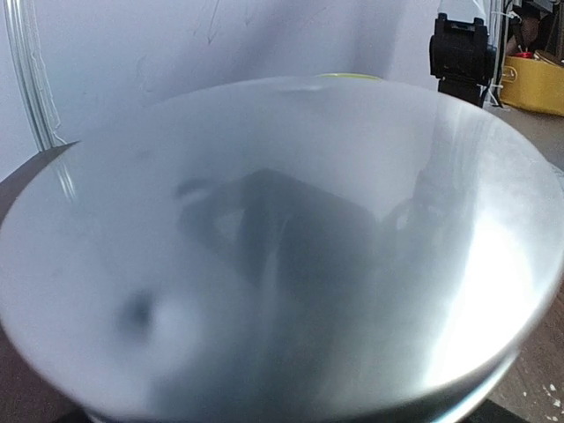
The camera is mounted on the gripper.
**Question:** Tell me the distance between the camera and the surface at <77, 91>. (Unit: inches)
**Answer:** Close to 18.3 in.

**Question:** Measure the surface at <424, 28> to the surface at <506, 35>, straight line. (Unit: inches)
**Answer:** Around 7.8 in.

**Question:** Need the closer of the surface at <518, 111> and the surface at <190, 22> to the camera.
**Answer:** The surface at <190, 22> is the nearer one.

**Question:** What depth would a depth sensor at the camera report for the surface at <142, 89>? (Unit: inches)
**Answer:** It's about 19.2 in away.

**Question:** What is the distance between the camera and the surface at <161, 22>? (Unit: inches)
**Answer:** Close to 16.7 in.

